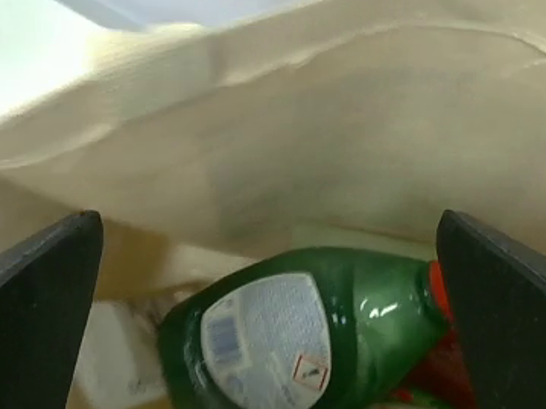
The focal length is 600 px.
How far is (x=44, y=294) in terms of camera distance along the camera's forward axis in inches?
4.60

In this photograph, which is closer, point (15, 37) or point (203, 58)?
point (203, 58)

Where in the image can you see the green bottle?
(298, 347)

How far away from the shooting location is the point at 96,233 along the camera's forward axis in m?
0.153

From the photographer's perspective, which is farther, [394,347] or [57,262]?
[394,347]

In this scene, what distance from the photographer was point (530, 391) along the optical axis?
101 millimetres

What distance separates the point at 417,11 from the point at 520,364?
0.136 m

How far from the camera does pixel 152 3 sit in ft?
1.733

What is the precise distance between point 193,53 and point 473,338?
0.121m

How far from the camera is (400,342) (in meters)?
0.271

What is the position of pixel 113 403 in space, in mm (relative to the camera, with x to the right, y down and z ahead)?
(-90, 111, 344)

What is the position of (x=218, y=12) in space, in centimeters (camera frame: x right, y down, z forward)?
(-4.5, -15.8, 47.9)

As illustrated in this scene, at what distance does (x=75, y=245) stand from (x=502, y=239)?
9.2 centimetres

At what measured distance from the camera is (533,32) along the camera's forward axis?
0.205 metres

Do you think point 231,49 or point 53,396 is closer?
point 53,396

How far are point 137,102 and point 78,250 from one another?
81 mm

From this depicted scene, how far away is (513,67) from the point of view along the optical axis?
0.726ft

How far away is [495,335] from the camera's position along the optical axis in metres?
0.115
